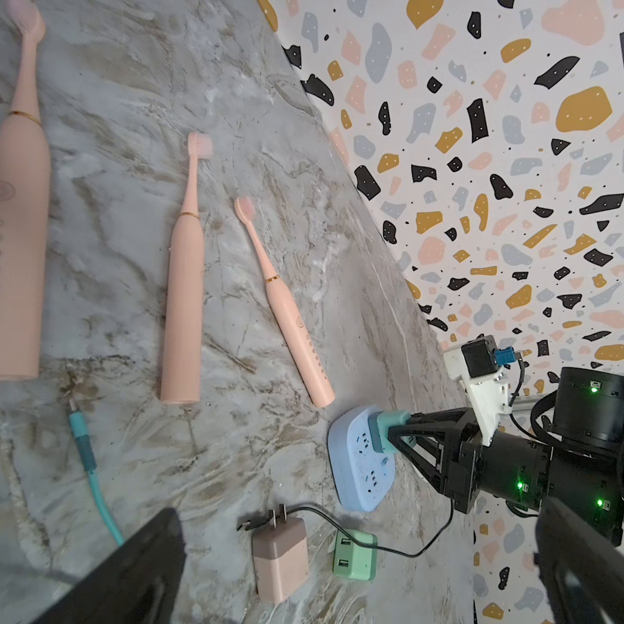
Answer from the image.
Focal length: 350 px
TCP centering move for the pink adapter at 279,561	5.8 centimeters left, 18.7 centimeters down
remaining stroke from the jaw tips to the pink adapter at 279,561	10.2 centimeters
